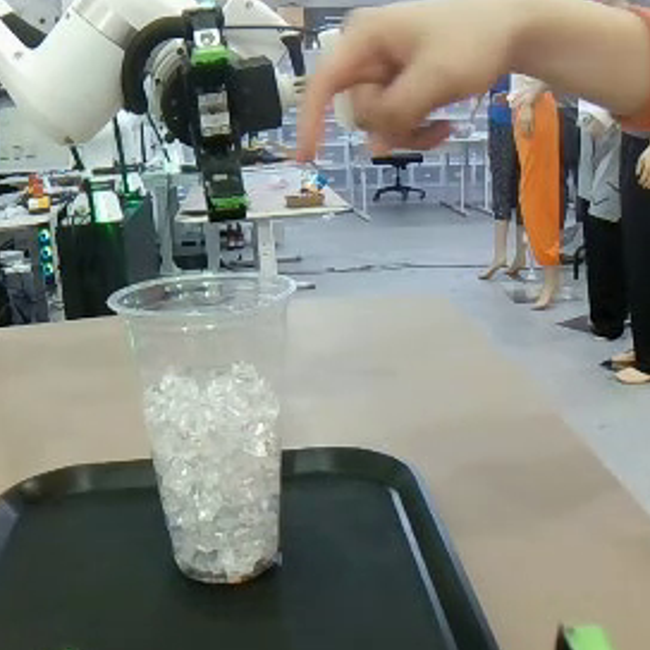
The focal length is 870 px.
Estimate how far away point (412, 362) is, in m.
0.736
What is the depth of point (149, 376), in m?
0.403
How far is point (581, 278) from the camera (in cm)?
443.3
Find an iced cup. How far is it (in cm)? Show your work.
Position in the image: (213, 419)
Endpoints: (191, 576), (204, 272)
Span in the image = √((204 - 191)² + (576 - 272)²) = 304 px
Real span ≈ 15.2 cm
Depth = focal length · real span / span in the image = 870 · 15.2 / 304 = 43.5 cm
